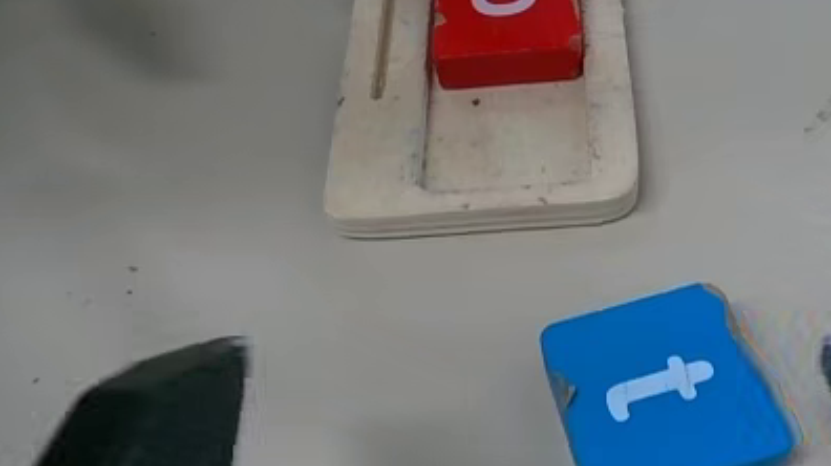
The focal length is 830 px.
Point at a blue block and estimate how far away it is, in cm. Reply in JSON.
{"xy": [670, 412], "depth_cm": 12.4}
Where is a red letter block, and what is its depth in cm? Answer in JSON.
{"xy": [506, 13], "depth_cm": 17.9}
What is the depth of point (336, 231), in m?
0.166
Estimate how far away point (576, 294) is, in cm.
15.0
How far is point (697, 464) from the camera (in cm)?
11.9
